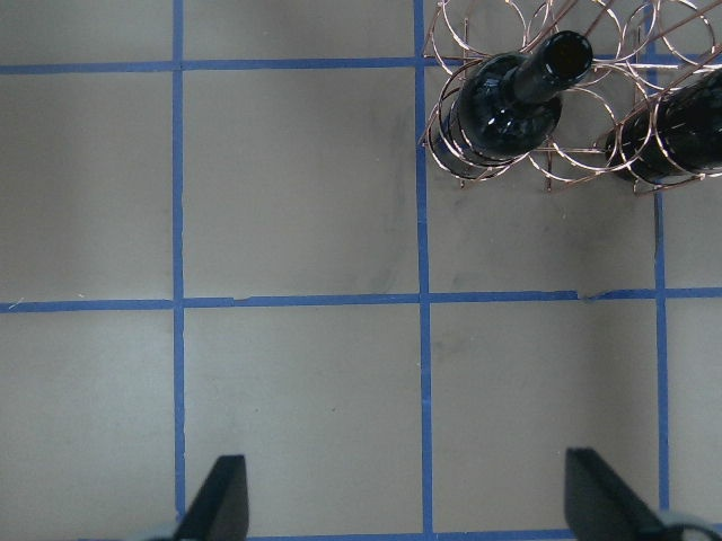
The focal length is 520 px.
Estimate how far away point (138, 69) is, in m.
0.52
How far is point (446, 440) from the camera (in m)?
0.52
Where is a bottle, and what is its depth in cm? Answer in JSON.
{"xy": [504, 112], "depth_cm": 34.3}
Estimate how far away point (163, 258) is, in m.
0.52
